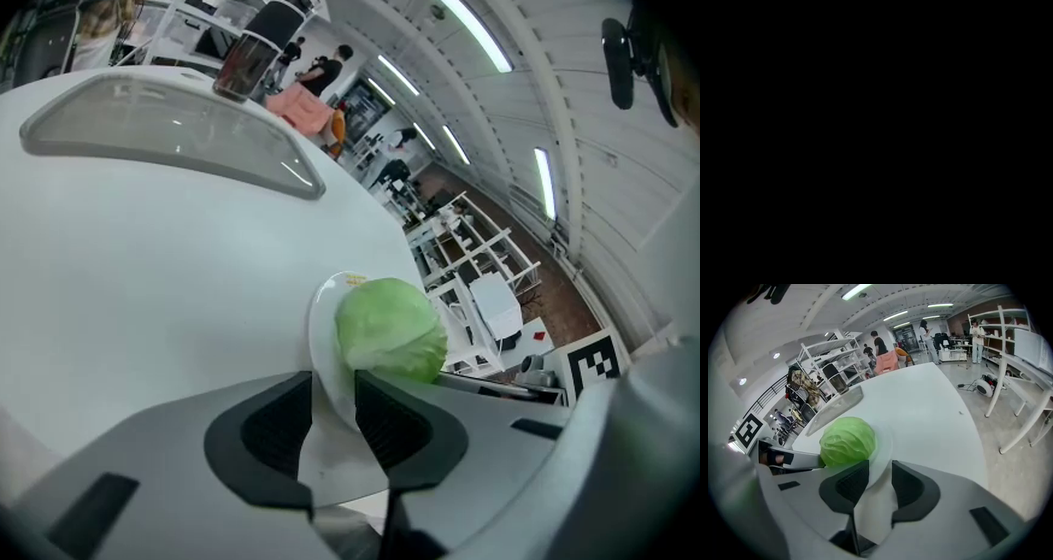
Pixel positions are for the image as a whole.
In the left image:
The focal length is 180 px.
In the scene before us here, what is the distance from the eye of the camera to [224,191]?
0.424ft

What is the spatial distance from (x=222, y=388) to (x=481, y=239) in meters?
4.452

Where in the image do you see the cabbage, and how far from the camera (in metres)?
[389, 328], 0.116 metres

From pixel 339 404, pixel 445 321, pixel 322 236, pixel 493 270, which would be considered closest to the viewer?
pixel 339 404

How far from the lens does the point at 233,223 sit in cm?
12.3

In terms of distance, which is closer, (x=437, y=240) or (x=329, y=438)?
(x=329, y=438)

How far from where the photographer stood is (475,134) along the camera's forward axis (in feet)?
9.909

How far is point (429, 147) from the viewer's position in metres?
4.970

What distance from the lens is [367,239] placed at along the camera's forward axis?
0.307 metres

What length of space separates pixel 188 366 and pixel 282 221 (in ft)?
0.471

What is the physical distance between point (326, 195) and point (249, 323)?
243 millimetres

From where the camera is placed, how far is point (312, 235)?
19.2cm

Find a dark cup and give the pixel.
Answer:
[250,56]

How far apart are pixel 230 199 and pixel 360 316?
14.4 centimetres

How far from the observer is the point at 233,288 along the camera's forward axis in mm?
101

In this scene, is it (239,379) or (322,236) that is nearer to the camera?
(239,379)

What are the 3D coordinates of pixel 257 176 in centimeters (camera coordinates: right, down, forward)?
(-9.4, -10.8, 16.0)

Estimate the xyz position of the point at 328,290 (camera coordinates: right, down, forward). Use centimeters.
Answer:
(-1.8, 0.9, 15.3)

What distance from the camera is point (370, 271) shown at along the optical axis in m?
0.250

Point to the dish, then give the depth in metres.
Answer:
[322,330], 0.129 metres
